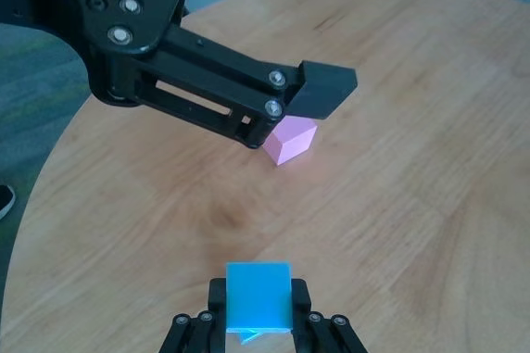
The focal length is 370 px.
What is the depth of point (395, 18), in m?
0.354
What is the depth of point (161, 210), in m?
0.260
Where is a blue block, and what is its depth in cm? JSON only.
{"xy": [258, 285], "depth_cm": 15.8}
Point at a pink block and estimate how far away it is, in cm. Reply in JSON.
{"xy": [290, 139], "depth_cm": 25.3}
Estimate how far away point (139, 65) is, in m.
0.092
